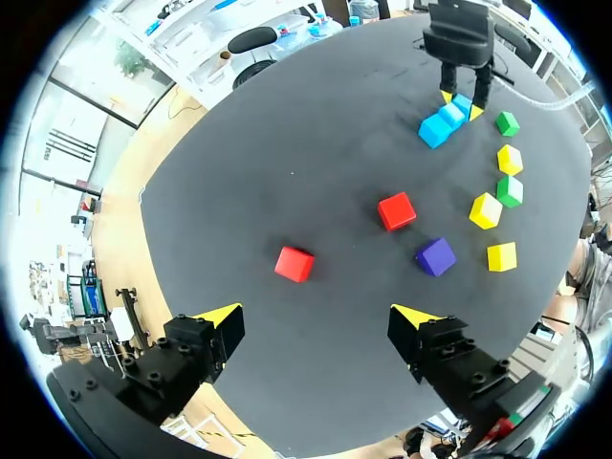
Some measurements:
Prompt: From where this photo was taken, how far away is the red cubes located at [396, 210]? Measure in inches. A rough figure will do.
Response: 8

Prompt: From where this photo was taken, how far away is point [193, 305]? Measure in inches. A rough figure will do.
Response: 11

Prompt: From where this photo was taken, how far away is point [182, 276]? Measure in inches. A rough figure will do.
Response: 11

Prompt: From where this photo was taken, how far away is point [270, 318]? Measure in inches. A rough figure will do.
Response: 9

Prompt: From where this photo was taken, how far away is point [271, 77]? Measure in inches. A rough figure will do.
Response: 12

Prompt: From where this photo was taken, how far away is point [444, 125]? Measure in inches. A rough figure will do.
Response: 7

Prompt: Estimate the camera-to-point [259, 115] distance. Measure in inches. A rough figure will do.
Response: 11

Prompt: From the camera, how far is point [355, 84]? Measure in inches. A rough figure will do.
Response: 10

